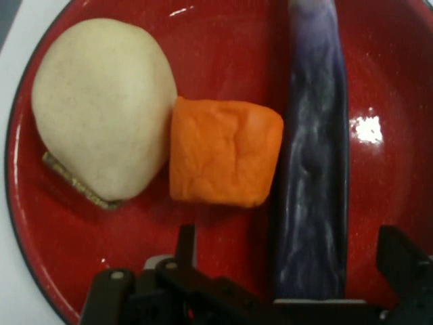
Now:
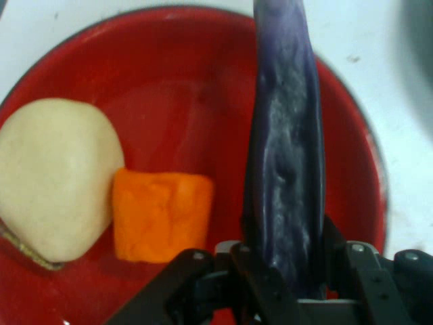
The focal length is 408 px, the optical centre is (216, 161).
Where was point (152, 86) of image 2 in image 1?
[208, 20]
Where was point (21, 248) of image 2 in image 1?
[74, 183]
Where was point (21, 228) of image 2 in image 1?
[71, 160]
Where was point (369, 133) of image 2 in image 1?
out of view
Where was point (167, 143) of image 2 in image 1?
[223, 84]
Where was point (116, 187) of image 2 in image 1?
[175, 117]
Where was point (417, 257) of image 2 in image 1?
out of view
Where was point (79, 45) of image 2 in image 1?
out of view
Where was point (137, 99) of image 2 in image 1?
[191, 35]
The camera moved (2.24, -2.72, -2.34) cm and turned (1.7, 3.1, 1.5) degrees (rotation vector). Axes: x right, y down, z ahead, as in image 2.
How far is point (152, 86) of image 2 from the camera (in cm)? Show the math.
In image 1: (208, 20)
Lens distortion: small
Corrected for the turn = (208, 20) rotated by (-1.7, -3.1, -1.5) degrees = (183, 34)
Shift in y = 34 - 86 = -52 px
Pixels from centre = 34 - 161 = -127 px
Depth = (focal length * move down - pixels from centre * move ahead) / shift = (408 * (-2.72) - (-127) * (-2.34)) / (-52) = (-1109.76 - 297.18) / (-52) = -1406.94 / (-52) = 27.1 cm
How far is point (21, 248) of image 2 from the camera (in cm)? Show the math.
In image 1: (74, 183)
Lens distortion: small
Corrected for the turn = (74, 183) rotated by (-1.7, -3.1, -1.5) degrees = (49, 200)
Shift in y = 200 - 248 = -48 px
Pixels from centre = 200 - 161 = 39 px
Depth = (focal length * move down - pixels from centre * move ahead) / shift = (408 * (-2.72) - 39 * (-2.34)) / (-48) = (-1109.76 - (-91.26)) / (-48) = -1018.5 / (-48) = 21.2 cm
